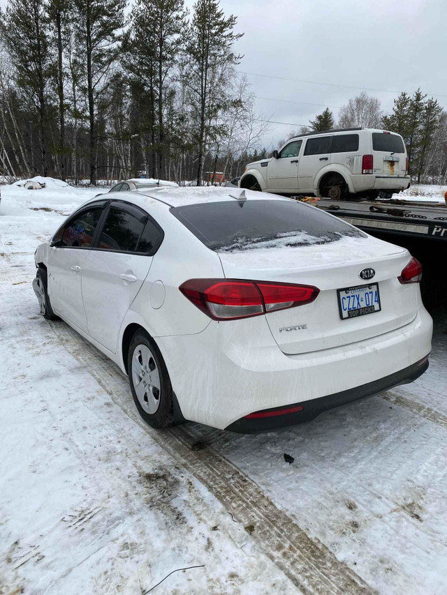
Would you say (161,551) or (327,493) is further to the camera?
(327,493)

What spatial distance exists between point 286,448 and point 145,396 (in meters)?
0.97

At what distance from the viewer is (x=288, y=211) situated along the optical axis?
310cm

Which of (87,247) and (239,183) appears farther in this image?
(239,183)

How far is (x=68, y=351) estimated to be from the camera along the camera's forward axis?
394 cm

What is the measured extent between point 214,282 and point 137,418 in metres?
1.32

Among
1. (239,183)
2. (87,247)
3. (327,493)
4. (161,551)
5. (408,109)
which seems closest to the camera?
(161,551)

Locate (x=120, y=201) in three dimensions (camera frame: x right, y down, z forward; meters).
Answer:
(-0.83, -0.77, 3.30)

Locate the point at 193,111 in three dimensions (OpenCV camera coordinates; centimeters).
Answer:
(-213, -1302, 2877)

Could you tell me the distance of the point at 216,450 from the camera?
2.56m

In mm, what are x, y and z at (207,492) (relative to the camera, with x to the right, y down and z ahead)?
(-84, 1041, 2186)

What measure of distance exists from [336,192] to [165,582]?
8.82 m

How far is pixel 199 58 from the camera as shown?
27.2m

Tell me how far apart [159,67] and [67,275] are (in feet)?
89.4

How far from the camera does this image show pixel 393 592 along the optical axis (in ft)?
5.43

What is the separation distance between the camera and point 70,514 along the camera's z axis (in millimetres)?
2035

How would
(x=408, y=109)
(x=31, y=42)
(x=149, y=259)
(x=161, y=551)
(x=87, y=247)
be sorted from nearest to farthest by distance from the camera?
(x=161, y=551) → (x=149, y=259) → (x=87, y=247) → (x=31, y=42) → (x=408, y=109)

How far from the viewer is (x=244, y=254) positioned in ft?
7.60

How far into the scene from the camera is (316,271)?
216cm

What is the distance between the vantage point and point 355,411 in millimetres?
2996

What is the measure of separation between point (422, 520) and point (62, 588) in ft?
5.47

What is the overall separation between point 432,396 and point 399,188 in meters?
7.16

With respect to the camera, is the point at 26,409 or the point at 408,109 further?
the point at 408,109
